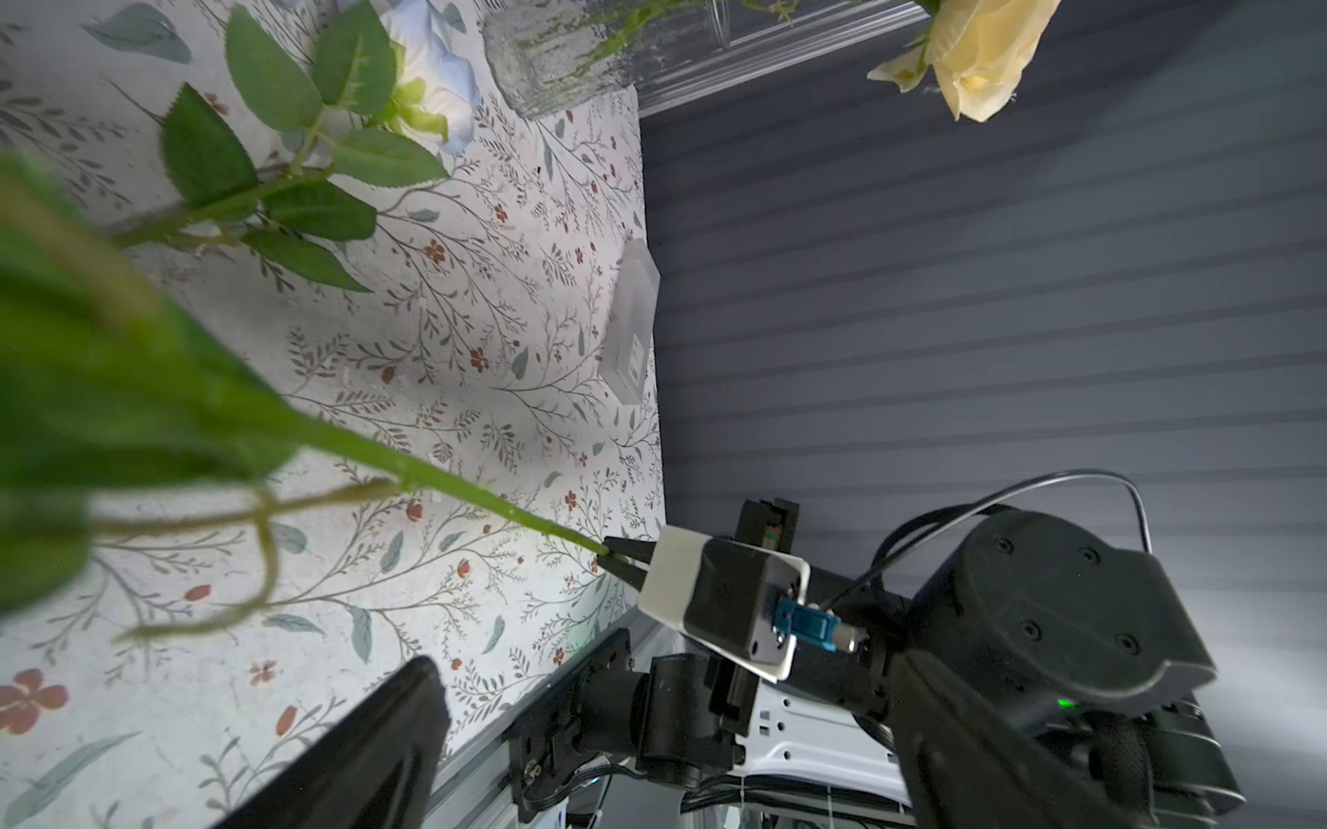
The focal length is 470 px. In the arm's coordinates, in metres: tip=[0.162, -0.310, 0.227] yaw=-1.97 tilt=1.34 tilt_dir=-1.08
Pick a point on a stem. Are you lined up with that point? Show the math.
Stem: at (467, 494)
Going straight down, the gripper lands at: (107, 653)
Error right in the picture ≈ 0.152 m
Error up in the picture ≈ 0.085 m
Picture right, in the arm's axes = (cos(yaw), sin(yaw)) = (cos(-1.97), sin(-1.97)) = (-0.389, -0.921)
Picture up, in the arm's axes = (-sin(yaw), cos(yaw)) = (0.921, -0.389)
Move = error right × picture right + error up × picture up = 0.152 × (-0.389, -0.921) + 0.085 × (0.921, -0.389) = (0.019, -0.173) m
Target = tip + move = (0.162, -0.310) + (0.019, -0.173) = (0.181, -0.483) m
Length of the move = √(0.019² + (-0.173)²) = 0.174 m
Lined up (within 0.02 m)? 0.174 ≥ 0.02, so no
